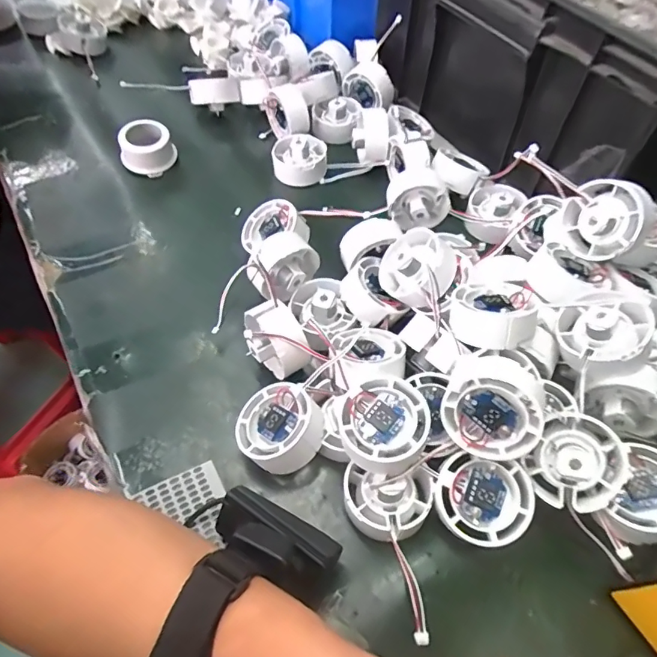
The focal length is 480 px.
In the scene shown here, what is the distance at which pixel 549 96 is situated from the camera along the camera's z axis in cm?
41.1

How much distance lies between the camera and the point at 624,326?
0.30m

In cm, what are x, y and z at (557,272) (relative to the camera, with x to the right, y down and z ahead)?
(16.1, -3.9, 33.4)

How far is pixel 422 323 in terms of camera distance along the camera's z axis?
1.134ft

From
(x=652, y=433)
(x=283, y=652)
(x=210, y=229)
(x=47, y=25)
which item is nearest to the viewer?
(x=283, y=652)

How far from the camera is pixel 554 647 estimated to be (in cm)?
26.6

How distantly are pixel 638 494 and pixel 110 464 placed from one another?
1.097 ft

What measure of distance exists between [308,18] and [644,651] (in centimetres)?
66.4

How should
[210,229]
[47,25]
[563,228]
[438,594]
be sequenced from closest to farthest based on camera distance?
1. [438,594]
2. [563,228]
3. [210,229]
4. [47,25]

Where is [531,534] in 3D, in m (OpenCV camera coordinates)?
(0.124, 0.127, 0.292)

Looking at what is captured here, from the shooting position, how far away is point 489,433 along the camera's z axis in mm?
271

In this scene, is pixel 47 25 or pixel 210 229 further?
pixel 47 25

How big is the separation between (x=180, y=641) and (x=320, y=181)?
1.316ft

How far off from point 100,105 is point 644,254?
22.91 inches

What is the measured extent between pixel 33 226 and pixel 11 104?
1.178 ft

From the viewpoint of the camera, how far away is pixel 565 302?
32.1cm

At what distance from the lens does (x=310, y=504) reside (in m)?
0.31

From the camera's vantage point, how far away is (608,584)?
0.920 feet

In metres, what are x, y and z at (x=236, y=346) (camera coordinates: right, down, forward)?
(-0.073, 0.015, 0.380)

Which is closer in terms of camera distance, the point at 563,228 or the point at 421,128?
the point at 563,228

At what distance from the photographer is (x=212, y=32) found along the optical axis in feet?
1.98

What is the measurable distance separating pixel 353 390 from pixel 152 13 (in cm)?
64.3

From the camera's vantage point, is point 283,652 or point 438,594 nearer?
point 283,652
